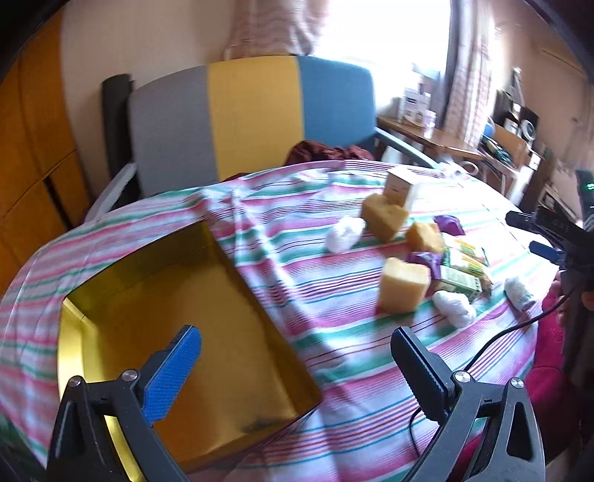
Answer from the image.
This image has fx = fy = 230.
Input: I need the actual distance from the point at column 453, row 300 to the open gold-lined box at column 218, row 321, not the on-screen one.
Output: 29.2 cm
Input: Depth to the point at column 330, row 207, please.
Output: 42.2 cm
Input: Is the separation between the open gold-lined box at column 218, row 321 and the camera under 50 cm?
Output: yes
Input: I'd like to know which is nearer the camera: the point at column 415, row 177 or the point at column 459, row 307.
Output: the point at column 459, row 307
